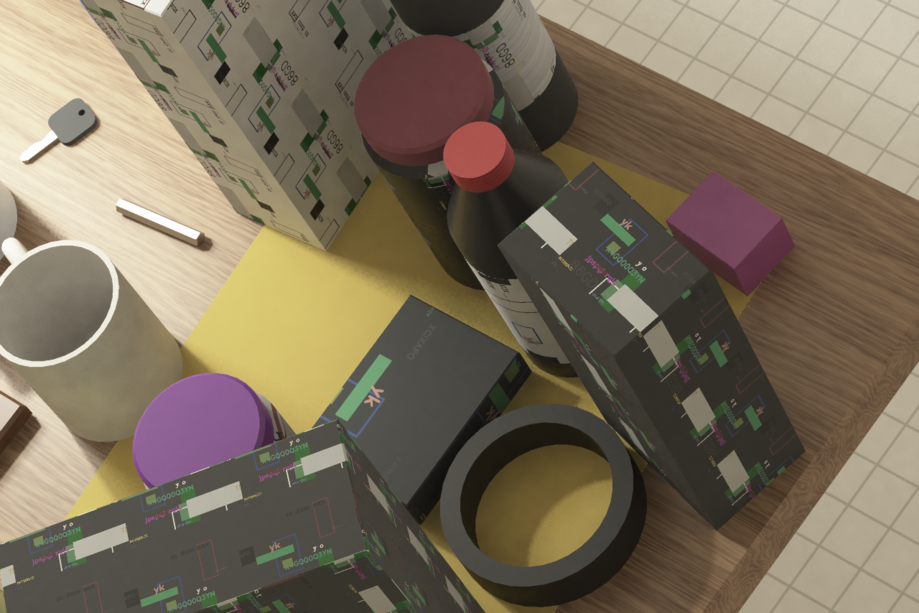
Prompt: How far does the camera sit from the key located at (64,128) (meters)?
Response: ~1.84 m.

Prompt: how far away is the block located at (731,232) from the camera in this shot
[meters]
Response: ~1.64 m.

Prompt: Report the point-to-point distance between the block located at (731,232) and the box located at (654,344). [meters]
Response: ~0.19 m.

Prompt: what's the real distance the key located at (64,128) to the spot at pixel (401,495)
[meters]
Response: ~0.33 m.

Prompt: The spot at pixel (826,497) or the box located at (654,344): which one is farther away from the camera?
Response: The spot at pixel (826,497).

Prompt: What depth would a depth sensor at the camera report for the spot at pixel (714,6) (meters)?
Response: ~2.87 m.

